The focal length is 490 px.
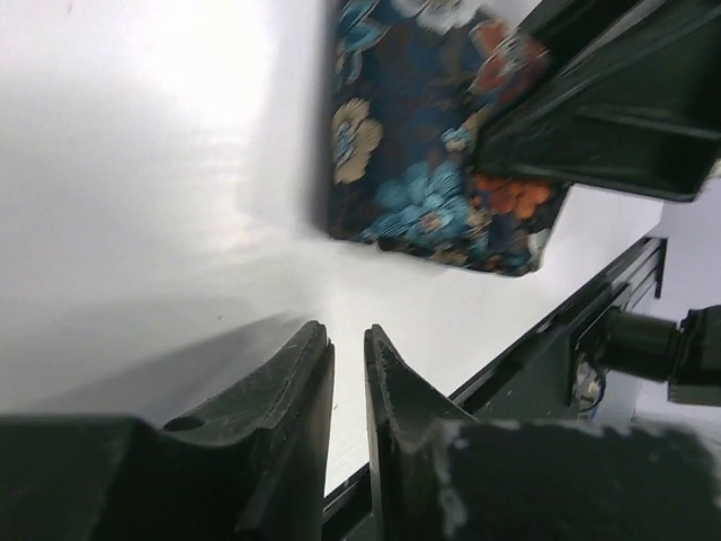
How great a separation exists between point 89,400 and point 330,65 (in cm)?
12.1

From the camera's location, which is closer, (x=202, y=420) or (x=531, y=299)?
(x=202, y=420)

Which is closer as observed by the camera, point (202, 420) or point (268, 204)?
point (202, 420)

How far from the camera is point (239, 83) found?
0.446 ft

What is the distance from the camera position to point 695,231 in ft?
2.250

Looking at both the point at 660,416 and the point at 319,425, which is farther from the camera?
the point at 660,416

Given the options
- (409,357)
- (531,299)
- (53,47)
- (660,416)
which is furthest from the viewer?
(660,416)

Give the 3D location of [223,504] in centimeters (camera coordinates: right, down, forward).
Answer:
(-1.5, 2.6, 5.3)

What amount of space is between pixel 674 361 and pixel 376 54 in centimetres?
42.6

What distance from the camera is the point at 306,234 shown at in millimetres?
164

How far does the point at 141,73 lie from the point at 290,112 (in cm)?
4.7

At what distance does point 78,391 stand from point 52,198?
4.5 centimetres

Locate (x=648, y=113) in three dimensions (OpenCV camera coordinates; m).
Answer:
(0.097, -0.053, 0.164)

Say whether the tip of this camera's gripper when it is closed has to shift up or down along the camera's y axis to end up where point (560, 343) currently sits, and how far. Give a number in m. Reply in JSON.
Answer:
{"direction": "down", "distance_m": 0.040}

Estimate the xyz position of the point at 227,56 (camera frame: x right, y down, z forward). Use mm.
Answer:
(-36, -57, 131)

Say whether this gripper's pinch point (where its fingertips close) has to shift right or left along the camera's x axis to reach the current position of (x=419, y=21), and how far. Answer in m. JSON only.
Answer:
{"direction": "right", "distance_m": 0.021}

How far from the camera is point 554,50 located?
182 mm

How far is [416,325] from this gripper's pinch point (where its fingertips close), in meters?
0.082

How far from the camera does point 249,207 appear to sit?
5.70 inches

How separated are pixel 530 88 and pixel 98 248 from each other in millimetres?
142

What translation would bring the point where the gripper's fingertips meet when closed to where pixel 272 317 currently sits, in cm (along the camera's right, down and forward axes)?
(-2.4, -0.3, 0.9)

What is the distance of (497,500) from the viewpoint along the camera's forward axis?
1.18 inches

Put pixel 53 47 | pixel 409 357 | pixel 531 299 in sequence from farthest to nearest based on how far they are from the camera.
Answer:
1. pixel 531 299
2. pixel 409 357
3. pixel 53 47

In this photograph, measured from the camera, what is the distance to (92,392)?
0.386 feet

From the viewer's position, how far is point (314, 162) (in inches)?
6.37

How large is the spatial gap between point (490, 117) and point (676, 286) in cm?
70.8

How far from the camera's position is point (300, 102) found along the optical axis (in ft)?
0.503
